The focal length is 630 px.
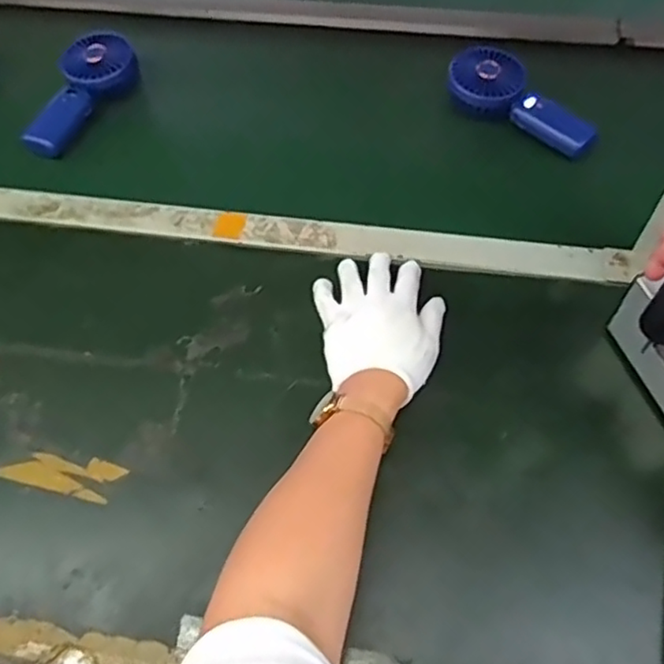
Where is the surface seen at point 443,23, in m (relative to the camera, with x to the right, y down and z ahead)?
(0.145, -0.401, 0.819)

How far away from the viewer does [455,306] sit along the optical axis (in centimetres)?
58.2

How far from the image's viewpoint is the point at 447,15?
821 mm

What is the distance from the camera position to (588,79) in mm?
736

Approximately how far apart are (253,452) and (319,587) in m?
0.17

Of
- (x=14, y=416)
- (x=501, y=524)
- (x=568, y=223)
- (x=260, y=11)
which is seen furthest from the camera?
(x=260, y=11)

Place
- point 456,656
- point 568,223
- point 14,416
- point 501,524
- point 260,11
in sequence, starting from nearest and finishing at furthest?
point 456,656 → point 501,524 → point 14,416 → point 568,223 → point 260,11

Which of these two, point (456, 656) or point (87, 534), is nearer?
point (456, 656)

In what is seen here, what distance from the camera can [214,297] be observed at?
60.4 centimetres

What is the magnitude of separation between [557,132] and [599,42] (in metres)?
0.20

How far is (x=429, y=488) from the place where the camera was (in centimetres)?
49.8

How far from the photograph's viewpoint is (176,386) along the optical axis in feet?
1.83

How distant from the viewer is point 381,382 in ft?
1.63

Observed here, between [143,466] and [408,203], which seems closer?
[143,466]

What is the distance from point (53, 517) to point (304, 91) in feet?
1.84

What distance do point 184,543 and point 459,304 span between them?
31.4 centimetres

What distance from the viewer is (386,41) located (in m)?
0.82

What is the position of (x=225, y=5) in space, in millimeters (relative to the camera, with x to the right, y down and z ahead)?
(-142, -433, 838)

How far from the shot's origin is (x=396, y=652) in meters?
0.44

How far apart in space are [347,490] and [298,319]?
196 millimetres

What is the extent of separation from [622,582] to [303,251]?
15.53 inches

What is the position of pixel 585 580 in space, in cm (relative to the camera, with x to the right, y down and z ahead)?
(18.5, 18.2, 46.1)
